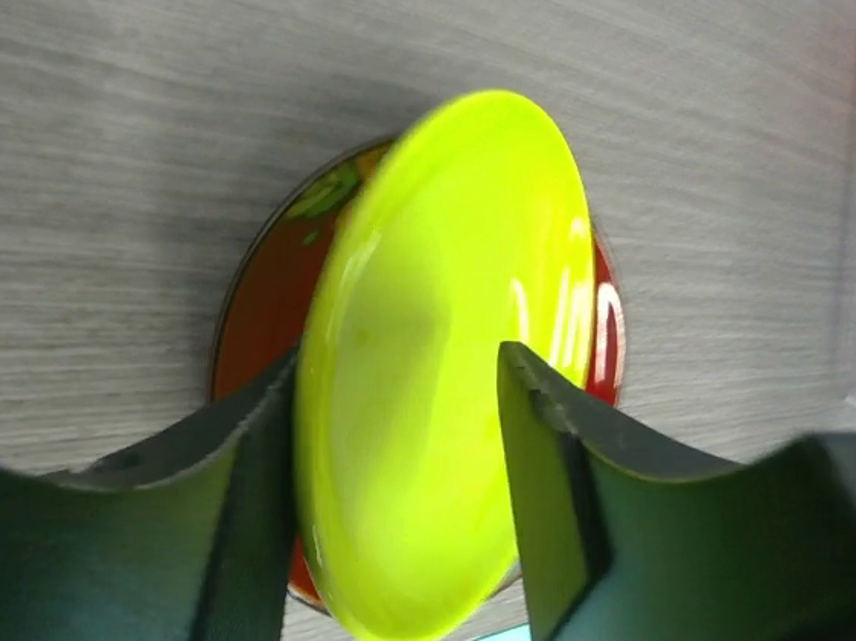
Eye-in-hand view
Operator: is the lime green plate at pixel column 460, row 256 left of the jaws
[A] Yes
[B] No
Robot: B
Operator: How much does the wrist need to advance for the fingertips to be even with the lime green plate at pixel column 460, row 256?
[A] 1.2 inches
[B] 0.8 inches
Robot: B
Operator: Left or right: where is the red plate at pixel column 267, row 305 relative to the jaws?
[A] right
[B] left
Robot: B
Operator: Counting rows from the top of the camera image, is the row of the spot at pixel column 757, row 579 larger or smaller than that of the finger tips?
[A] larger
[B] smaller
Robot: A
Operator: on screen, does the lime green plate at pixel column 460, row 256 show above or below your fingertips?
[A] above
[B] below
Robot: A
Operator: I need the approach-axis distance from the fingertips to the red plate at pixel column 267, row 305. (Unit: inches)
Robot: 0.3 inches
